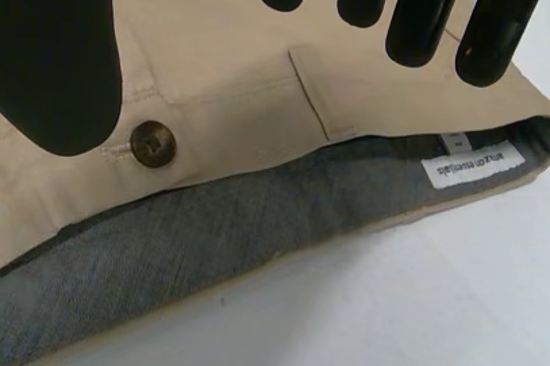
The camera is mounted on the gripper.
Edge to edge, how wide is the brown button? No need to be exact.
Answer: 18 mm.
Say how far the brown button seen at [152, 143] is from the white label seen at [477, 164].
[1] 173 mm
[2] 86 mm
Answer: 1
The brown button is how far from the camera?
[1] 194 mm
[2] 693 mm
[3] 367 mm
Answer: 1
